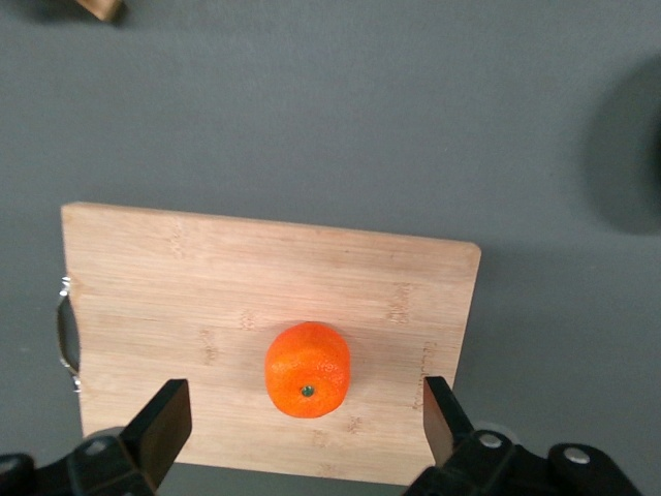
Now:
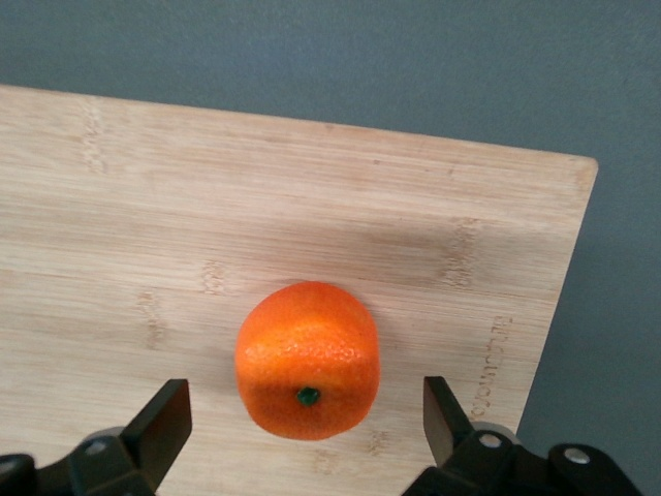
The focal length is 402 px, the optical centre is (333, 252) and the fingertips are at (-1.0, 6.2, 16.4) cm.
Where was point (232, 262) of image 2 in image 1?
[260, 310]
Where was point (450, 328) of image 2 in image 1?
[397, 349]
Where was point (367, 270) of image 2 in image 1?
[343, 314]
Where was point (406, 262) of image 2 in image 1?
[367, 309]
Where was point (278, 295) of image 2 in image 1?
[289, 331]
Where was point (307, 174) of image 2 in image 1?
[305, 258]
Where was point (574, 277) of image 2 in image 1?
[477, 315]
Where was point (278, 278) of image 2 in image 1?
[288, 320]
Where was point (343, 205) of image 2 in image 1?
[327, 276]
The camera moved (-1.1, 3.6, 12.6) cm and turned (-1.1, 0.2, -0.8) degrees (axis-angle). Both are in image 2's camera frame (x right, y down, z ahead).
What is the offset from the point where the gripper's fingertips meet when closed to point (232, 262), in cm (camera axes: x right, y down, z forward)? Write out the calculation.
Match in image 1: (260, 310)
Lens distortion: small
Without the rotation = (260, 310) rotated by (1.1, -0.2, 0.8) degrees = (258, 301)
Disparity in y = 301 − 262 = 39 px
Pixels from centre = 301 − 252 = 49 px
Depth = (focal length × move down − pixels from centre × move ahead) / disparity = (402 × 3.6 − 49 × 12.6) / 39 = (1447.2 − 617.4) / 39 = 829.8 / 39 = 21.3 cm
Right of the camera = (x − centre x) × depth / focal length = (232 − 333) × 21.3 / 402 = -5.4 cm
Down from the camera = (y − centre y) × depth / focal length = (262 − 252) × 21.3 / 402 = 0.5 cm
From the fingertips = (right, down, depth) − fingertips = (-5.4, 0.5, 21.3) − (-1.0, 6.2, 16.4) = (-4.4, -5.7, 4.9) cm
Between the fingers? no
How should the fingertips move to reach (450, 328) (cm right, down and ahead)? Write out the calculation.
Match in image 1: (397, 349)
Lens distortion: small
Without the rotation = (397, 349) rotated by (1.1, -0.2, 0.8) degrees = (394, 342)
Disparity in x = 394 − 450 = -56 px
Pixels from centre = 394 − 333 = 61 px
Depth = (focal length × move right − pixels from centre × move ahead) / disparity = (402 × (-1.1) − 61 × 12.6) / (-56) = (-442.2 − 768.6) / (-56) = -1210.8 / (-56) = 21.6 cm
Right of the camera = (x − centre x) × depth / focal length = (450 − 333) × 21.6 / 402 = 6.3 cm
Down from the camera = (y − centre y) × depth / focal length = (328 − 252) × 21.6 / 402 = 4.1 cm
From the fingertips = (right, down, depth) − fingertips = (6.3, 4.1, 21.6) − (-1.0, 6.2, 16.4) = (7.3, -2.1, 5.2) cm
Between the fingers? no
